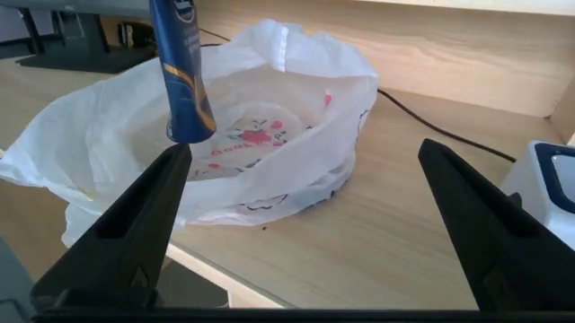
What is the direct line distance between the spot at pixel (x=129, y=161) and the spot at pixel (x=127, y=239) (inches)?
Around 8 in.
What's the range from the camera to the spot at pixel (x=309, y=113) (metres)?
Close to 0.34 m.
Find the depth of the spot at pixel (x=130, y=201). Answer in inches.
3 in or so.
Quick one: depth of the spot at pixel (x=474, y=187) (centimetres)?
Its depth is about 9 cm.
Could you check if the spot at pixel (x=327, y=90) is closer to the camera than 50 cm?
yes
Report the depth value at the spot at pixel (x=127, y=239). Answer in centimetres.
It's about 7 cm away.
